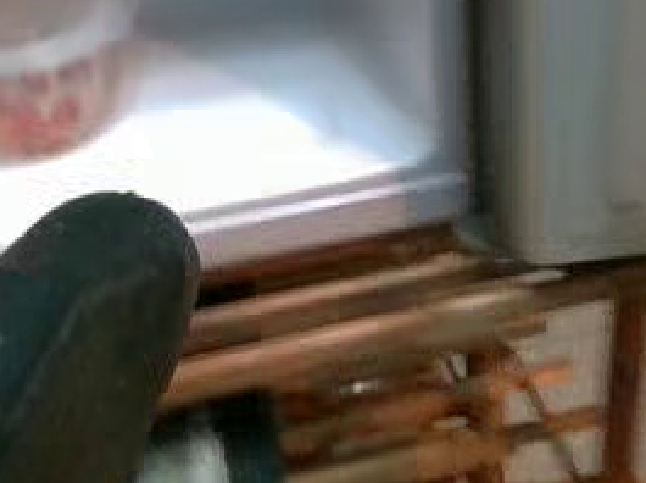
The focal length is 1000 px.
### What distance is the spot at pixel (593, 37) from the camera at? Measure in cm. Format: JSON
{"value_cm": 32.3}

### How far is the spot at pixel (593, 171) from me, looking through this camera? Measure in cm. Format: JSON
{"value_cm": 36.0}

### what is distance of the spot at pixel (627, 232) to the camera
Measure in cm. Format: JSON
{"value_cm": 37.6}

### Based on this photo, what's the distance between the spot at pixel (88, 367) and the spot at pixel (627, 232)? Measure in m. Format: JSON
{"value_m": 0.330}

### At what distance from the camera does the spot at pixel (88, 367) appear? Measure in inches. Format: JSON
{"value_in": 2.9}

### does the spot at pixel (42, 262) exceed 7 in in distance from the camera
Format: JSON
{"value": false}

